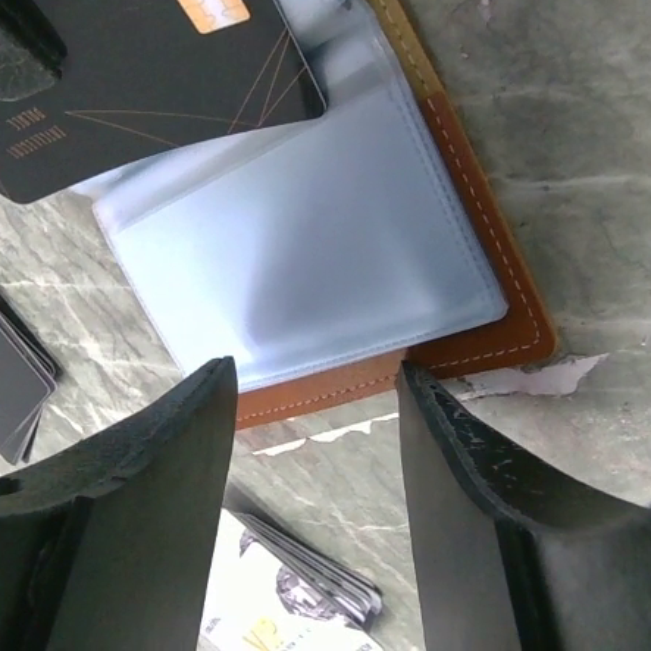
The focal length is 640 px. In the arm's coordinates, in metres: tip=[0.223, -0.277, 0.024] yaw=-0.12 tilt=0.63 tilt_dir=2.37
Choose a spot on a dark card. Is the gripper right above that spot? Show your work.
Dark card: pixel (187, 74)
Going straight down, the gripper lands at: (331, 363)
Gap right in the image ≈ -0.026 m
Gap up in the image ≈ 0.066 m
Image right, in the arm's axes = (cos(yaw), sin(yaw)) = (cos(-0.12), sin(-0.12)) = (0.993, -0.120)
Image up, in the arm's axes = (-sin(yaw), cos(yaw)) = (0.120, 0.993)
Move = gap right · image right + gap up · image up = -0.026 · (0.993, -0.120) + 0.066 · (0.120, 0.993) = (-0.018, 0.069) m
New position = tip + move = (0.223, -0.277) + (-0.018, 0.069) = (0.205, -0.208) m
Distance to move = √((-0.018)² + 0.069²) = 0.071 m
Lined up (within 0.02 m)? 0.071 ≥ 0.02, so no
